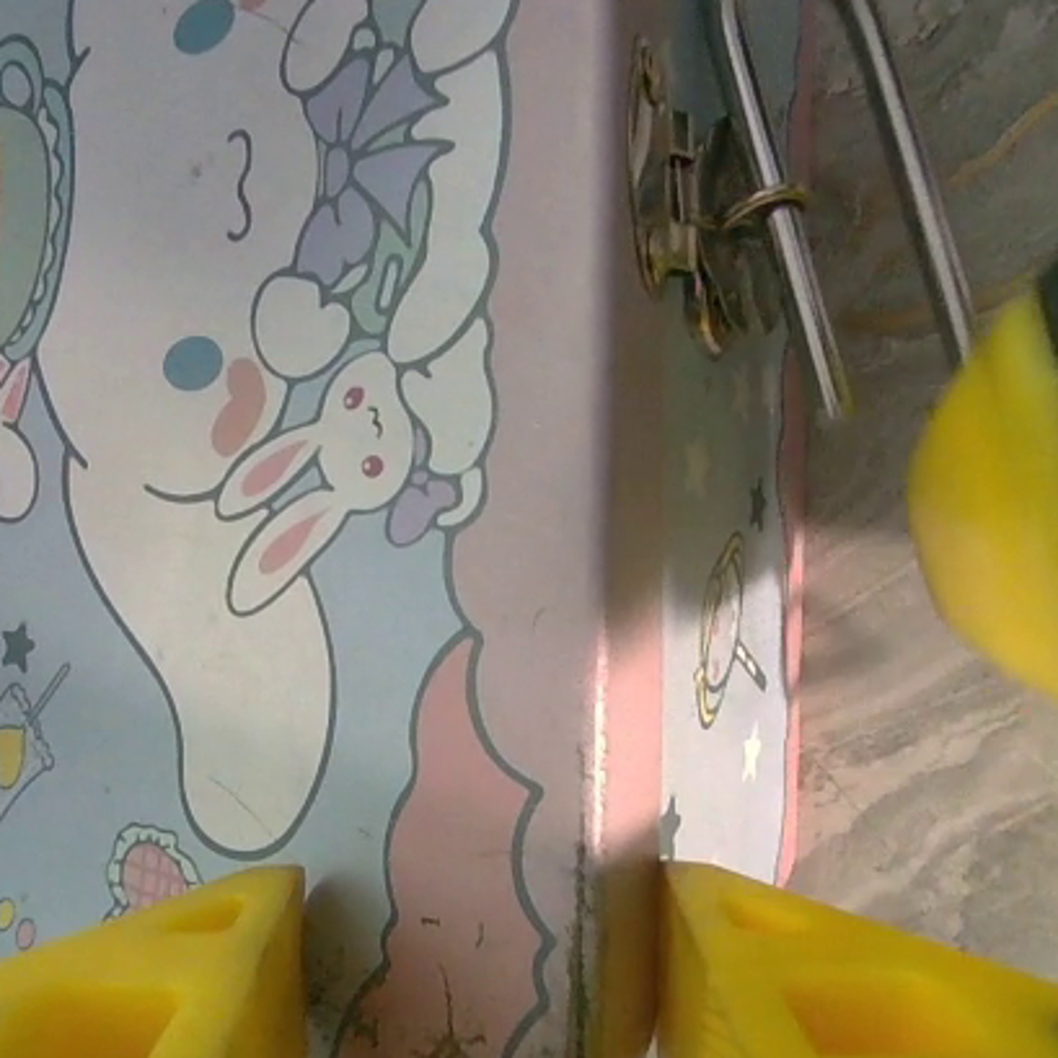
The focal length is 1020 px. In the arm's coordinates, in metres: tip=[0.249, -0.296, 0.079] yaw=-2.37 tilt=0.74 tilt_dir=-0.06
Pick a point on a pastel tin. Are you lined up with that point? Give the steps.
Pastel tin: pixel (223, 438)
Where the gripper would land if it went straight down: (479, 926)
Offset right in the picture: about -0.023 m
Offset up in the picture: about 0.046 m
Picture right, in the arm's axes = (cos(yaw), sin(yaw)) = (cos(-2.37), sin(-2.37)) = (-0.717, -0.697)
Picture up, in the arm's axes = (-sin(yaw), cos(yaw)) = (0.697, -0.717)
Move = offset right * picture right + offset up * picture up = -0.023 * (-0.717, -0.697) + 0.046 * (0.697, -0.717) = (0.049, -0.017) m
Target = tip + move = (0.249, -0.296) + (0.049, -0.017) = (0.298, -0.313) m
Distance to move = sqrt(0.049^2 + (-0.017)^2) = 0.052 m
Lined up (within 0.02 m)? 0.052 >= 0.02, so no
